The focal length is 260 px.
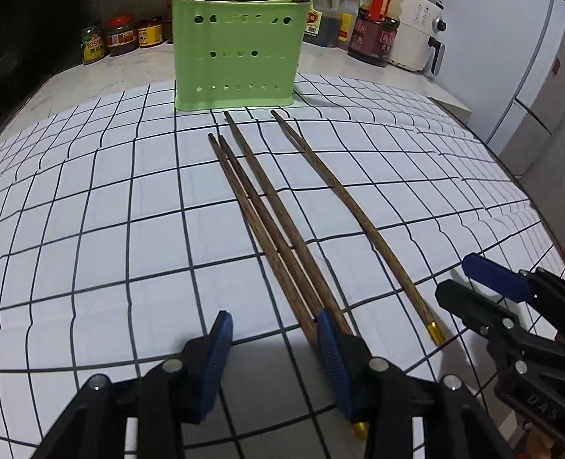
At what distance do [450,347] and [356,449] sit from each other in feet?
0.301

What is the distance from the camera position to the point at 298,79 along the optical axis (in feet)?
1.177

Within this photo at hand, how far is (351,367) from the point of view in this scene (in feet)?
0.246

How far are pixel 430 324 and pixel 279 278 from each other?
103 millimetres

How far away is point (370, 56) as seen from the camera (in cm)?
54.0

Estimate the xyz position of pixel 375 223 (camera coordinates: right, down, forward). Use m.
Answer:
(0.069, -0.005, 0.183)

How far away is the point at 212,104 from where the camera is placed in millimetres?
257

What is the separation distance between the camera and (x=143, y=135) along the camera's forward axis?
0.212 m

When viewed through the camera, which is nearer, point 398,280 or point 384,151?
point 398,280

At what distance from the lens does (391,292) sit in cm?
15.0

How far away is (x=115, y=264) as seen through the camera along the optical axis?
0.433ft

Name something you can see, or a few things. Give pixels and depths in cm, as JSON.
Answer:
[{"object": "green perforated utensil holder", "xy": [237, 53], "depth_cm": 21.8}]

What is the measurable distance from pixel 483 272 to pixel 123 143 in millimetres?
317

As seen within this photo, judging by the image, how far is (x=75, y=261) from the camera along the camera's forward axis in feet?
0.417

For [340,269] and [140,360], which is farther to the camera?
[340,269]

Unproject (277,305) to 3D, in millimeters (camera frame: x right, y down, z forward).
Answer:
(-3, 41, 135)

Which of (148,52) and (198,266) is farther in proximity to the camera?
(148,52)
